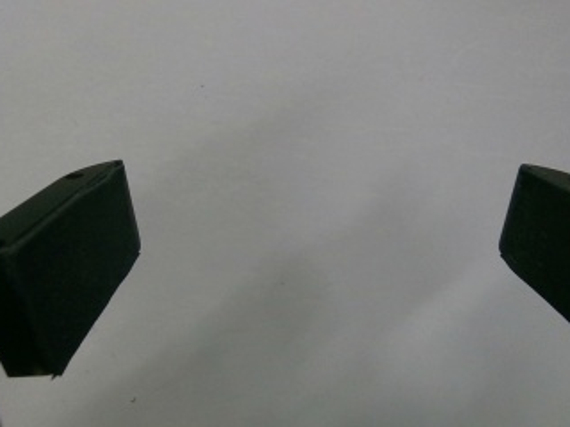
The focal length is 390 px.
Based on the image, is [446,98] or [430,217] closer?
[430,217]

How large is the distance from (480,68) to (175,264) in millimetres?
174

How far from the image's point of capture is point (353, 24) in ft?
0.675

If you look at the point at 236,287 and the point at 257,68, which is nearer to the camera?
the point at 236,287

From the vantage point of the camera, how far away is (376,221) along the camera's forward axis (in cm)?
15.9

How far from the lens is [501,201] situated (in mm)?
161

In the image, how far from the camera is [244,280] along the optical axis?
151mm

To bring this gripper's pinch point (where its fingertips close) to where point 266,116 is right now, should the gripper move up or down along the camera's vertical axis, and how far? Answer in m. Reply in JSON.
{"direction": "up", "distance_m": 0.041}

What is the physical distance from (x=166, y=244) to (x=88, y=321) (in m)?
0.085

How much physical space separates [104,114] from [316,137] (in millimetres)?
102

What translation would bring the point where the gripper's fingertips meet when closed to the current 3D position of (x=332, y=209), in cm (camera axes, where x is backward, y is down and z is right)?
(-5.5, 0.3, 1.2)

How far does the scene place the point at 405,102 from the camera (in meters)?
0.184

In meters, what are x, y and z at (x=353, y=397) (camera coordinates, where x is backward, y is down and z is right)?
(-0.133, 0.064, 0.024)

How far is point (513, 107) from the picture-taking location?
7.12 inches

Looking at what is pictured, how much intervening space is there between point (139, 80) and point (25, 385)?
0.459 ft

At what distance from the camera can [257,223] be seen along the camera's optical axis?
16.1cm

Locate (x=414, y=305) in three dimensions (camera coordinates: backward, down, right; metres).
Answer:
(-0.145, 0.035, 0.049)

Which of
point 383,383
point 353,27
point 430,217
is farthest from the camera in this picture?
point 353,27

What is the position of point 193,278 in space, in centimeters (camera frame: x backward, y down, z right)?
(-15.2, 2.5, -3.6)

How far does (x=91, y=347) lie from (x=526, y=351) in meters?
0.158

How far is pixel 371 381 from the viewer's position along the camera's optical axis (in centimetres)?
13.4

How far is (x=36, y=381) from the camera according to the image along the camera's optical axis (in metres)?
0.139

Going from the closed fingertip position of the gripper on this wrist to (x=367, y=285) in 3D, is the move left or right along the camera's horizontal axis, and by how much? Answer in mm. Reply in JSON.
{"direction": "right", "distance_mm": 24}

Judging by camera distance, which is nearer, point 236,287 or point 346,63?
point 236,287

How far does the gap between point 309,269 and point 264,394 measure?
0.047 m

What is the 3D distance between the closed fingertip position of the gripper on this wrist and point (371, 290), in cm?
5.8

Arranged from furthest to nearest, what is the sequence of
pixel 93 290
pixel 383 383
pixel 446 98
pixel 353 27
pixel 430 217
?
pixel 353 27
pixel 446 98
pixel 430 217
pixel 383 383
pixel 93 290
